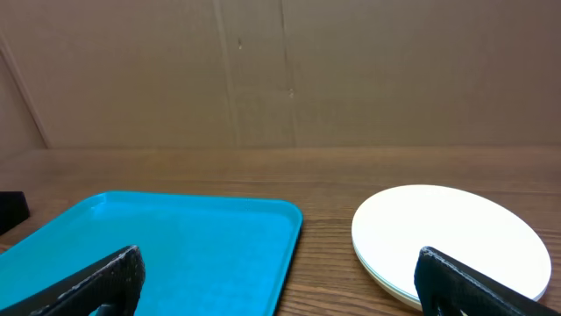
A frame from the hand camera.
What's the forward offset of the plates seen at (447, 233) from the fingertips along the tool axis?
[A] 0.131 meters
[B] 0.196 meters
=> B
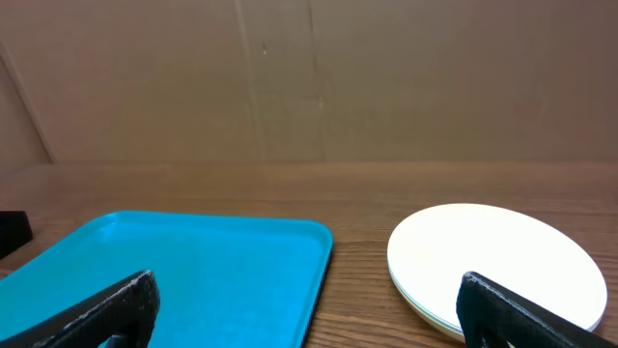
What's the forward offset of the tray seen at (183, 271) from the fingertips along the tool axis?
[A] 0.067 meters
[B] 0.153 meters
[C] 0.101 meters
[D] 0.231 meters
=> D
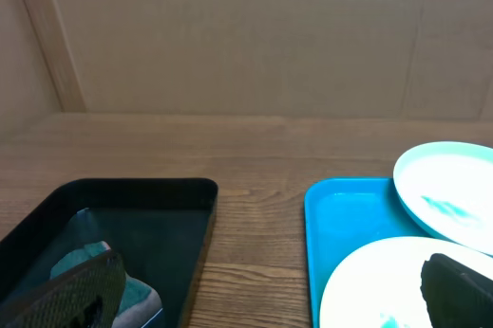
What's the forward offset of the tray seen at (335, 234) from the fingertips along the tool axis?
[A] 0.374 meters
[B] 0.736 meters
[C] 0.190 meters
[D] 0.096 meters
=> C
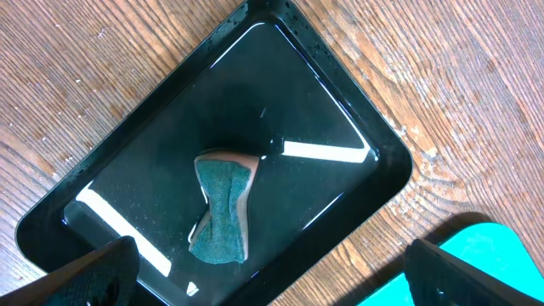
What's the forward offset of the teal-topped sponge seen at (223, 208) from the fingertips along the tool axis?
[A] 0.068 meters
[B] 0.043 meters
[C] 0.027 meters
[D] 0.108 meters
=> D
